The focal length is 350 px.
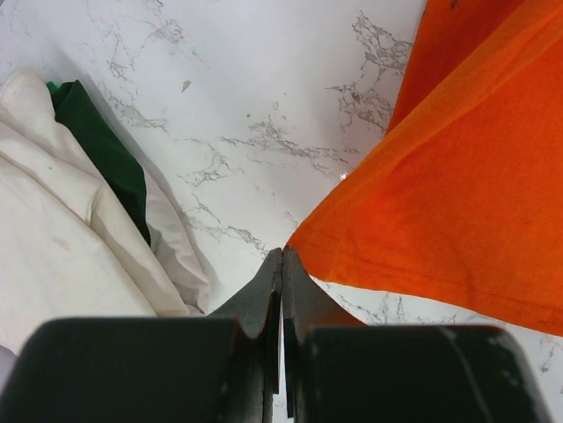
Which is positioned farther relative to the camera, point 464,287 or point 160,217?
point 160,217

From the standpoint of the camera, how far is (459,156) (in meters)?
0.25

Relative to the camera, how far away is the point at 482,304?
0.28 meters

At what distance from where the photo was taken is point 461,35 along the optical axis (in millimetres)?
228

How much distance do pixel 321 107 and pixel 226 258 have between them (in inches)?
6.67

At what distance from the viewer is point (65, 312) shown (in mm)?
323

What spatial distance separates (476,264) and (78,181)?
0.33 metres

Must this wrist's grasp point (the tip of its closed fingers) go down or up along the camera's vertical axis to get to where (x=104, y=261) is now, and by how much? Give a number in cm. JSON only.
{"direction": "down", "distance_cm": 2.2}

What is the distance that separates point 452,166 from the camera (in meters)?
0.26

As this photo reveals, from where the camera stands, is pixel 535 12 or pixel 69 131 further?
pixel 69 131

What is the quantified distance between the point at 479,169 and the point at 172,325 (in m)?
0.27

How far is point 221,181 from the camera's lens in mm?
316

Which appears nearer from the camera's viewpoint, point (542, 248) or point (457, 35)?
point (457, 35)

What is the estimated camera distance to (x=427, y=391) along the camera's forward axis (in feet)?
0.10

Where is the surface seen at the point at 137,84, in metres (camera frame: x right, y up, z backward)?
(-0.135, 0.116, -0.310)

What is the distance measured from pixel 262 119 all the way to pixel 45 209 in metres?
0.19

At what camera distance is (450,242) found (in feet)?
0.90

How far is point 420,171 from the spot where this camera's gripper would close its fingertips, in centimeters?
15.9

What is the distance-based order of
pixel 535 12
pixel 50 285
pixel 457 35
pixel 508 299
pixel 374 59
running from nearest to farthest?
pixel 535 12 < pixel 457 35 < pixel 374 59 < pixel 508 299 < pixel 50 285

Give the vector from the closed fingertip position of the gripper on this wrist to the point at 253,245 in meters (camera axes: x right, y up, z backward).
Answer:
(-0.029, -0.012, -0.178)

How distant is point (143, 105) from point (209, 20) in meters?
0.10

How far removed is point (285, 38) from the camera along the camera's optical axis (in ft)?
0.87

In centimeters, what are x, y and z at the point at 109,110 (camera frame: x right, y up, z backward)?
(-16.9, 9.7, -32.6)

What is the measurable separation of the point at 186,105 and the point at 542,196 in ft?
0.95

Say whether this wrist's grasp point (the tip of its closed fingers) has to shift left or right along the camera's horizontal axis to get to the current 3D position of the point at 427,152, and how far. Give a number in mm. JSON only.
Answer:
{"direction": "right", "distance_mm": 106}

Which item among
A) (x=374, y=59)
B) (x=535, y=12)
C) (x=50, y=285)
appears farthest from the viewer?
(x=50, y=285)

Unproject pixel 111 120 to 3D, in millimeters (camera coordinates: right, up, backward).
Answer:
(-168, 89, -328)
